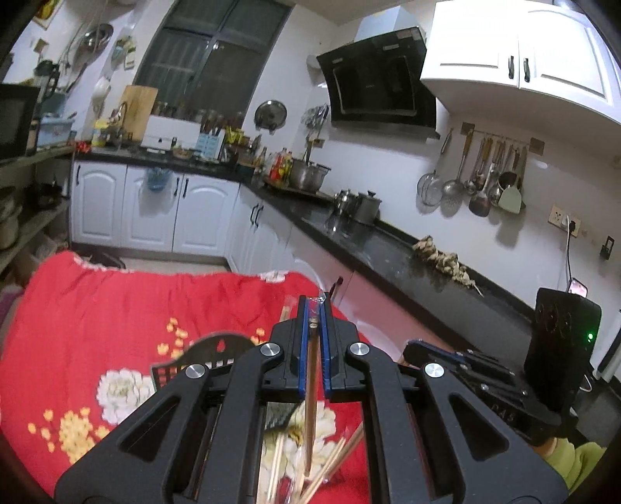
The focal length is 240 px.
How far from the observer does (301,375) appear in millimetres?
74

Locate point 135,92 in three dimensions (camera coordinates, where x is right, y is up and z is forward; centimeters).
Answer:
(-144.6, 127.8, 126.1)

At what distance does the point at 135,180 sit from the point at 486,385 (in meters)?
1.744

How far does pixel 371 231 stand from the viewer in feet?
3.633

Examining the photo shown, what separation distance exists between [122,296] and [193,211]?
4.088 feet

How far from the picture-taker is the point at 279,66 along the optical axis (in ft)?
5.918

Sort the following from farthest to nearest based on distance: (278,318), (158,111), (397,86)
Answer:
(158,111) > (397,86) > (278,318)

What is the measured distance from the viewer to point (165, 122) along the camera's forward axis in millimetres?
1563

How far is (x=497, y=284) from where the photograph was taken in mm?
763

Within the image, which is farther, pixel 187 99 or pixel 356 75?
pixel 187 99

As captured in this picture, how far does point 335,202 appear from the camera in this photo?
4.427ft

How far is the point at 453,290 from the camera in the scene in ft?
2.144

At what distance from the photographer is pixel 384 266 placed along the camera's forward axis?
645 millimetres

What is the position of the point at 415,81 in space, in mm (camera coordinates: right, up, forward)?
(521, 818, 889)

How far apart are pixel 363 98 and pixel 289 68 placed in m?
1.148

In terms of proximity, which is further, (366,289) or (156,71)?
(156,71)

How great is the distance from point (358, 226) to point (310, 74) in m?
1.868
